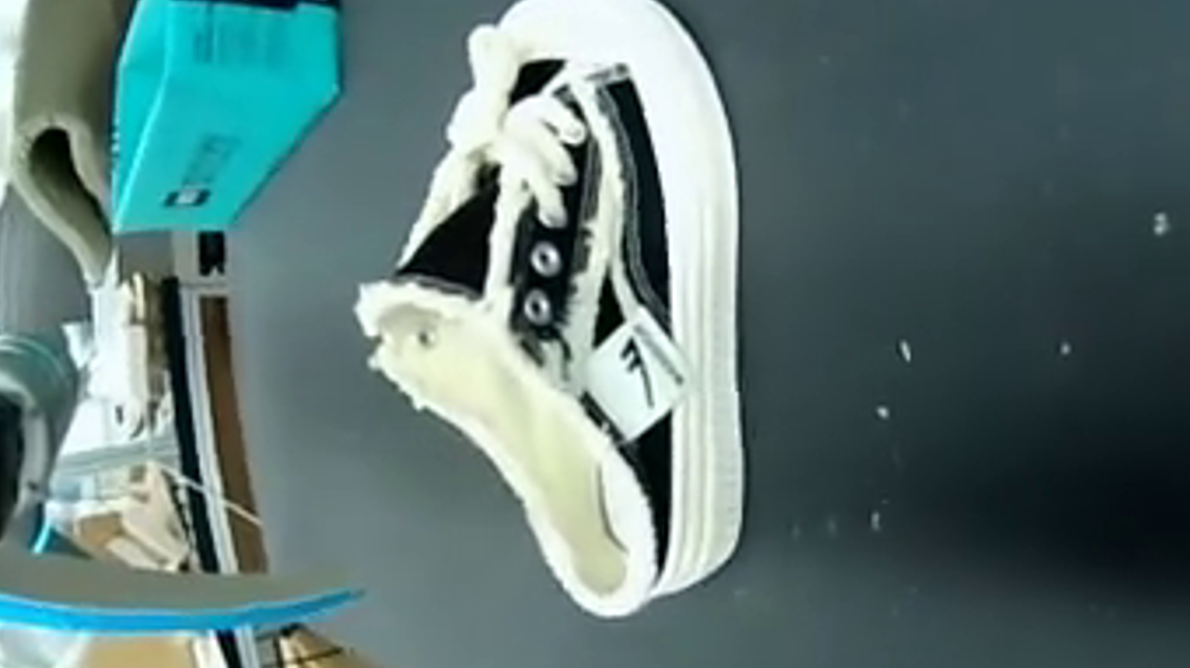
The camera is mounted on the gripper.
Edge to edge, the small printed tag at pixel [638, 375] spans 3.5 centimetres.
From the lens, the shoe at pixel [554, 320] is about 23.5 centimetres away.
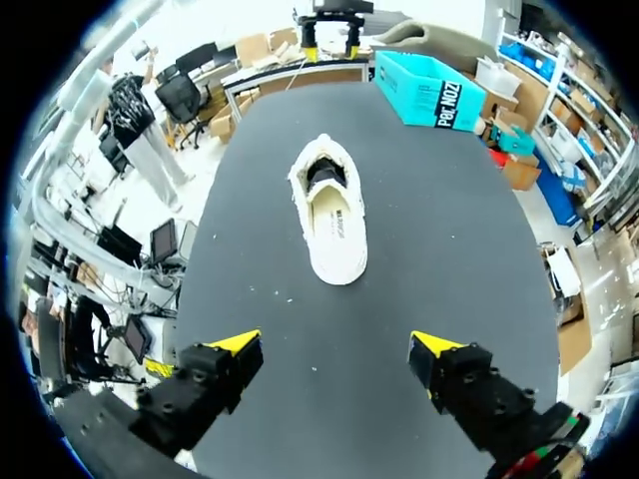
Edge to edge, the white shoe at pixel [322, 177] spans 8.1 centimetres.
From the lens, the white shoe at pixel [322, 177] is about 26.7 centimetres away.
